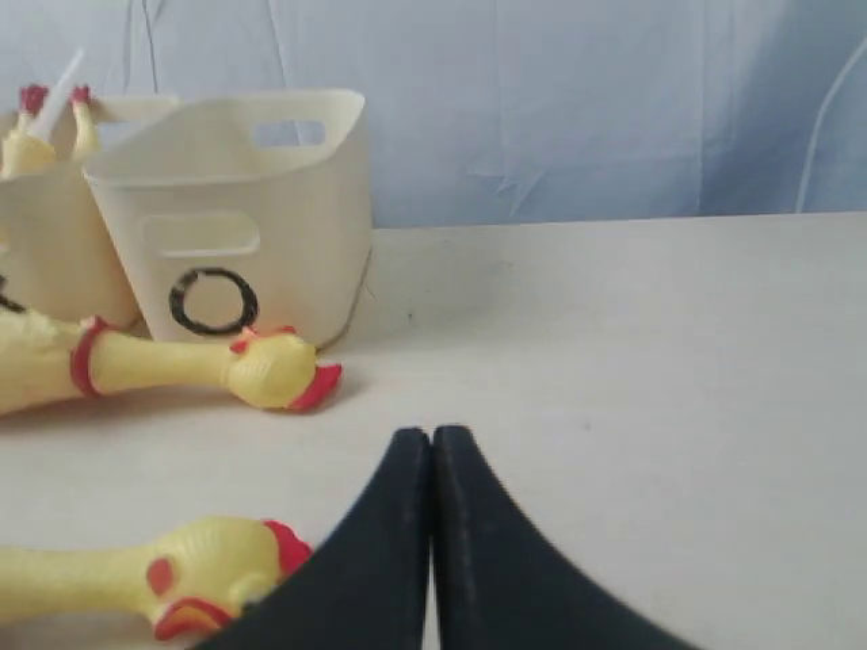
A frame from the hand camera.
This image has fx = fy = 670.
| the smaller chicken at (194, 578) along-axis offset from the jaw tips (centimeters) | 14 |
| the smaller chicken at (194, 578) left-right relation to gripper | left |
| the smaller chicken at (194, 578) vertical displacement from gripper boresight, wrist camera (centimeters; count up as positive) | -16 |
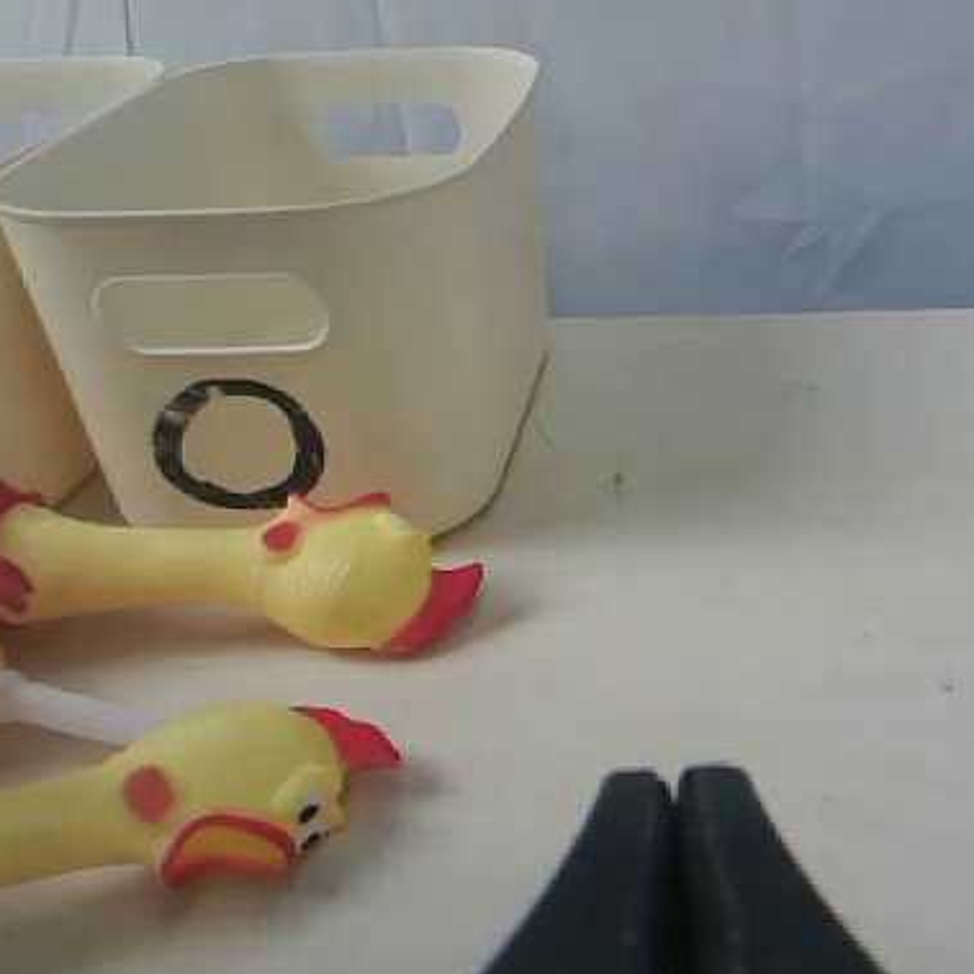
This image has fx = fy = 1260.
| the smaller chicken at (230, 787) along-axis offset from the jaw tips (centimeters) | 19 |
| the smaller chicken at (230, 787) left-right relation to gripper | left |
